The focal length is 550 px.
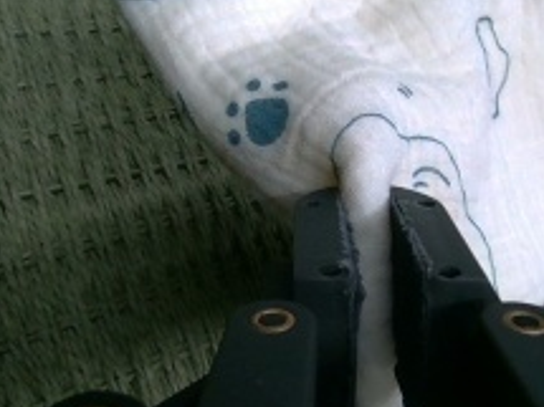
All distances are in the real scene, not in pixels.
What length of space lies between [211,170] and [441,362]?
0.18 m

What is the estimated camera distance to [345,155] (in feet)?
0.34

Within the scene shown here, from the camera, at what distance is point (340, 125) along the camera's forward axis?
10.6 centimetres

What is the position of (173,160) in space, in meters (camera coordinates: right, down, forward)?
(-0.042, -0.019, 0.242)

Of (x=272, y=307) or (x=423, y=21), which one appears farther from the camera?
(x=423, y=21)

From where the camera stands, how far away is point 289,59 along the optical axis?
11.7 cm

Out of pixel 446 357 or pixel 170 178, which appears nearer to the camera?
pixel 446 357

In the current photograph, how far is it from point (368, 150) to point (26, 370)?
0.15 metres

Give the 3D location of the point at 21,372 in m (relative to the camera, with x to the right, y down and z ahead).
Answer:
(-0.083, 0.056, 0.189)

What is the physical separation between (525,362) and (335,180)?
57 mm

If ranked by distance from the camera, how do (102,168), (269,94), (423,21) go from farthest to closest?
(102,168) > (423,21) > (269,94)

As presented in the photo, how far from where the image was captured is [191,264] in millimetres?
225

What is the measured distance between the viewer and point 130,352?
0.664ft

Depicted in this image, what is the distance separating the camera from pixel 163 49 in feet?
0.38

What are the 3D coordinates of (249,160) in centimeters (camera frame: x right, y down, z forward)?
(-0.5, -0.9, 11.5)

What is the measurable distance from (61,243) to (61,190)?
2.2cm

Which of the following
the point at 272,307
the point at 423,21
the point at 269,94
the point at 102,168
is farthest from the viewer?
the point at 102,168

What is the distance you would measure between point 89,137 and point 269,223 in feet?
0.27

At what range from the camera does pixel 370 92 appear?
0.11 metres

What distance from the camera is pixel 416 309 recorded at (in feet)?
0.26

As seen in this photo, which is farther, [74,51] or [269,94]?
[74,51]

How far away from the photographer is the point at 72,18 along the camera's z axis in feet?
0.84

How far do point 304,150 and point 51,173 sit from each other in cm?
14.5
